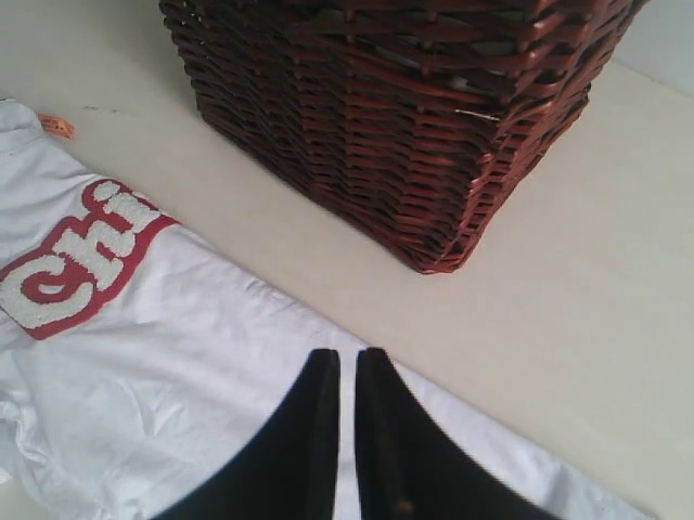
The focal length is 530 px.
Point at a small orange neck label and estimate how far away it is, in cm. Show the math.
Position in the image: (58, 127)
Opposite edges: (39, 119), (75, 133)
Apparent size = √((75 - 39)² + (133 - 119)²) = 39 px
Real size ≈ 3.4 cm
Depth = focal length · real size / apparent size = 530 · 3.4 / 39 = 46.2 cm
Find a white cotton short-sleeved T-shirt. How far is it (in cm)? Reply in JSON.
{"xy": [218, 369], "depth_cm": 38.1}
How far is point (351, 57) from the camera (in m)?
0.268
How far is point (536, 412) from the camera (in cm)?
36.7
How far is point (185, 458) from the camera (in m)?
0.354
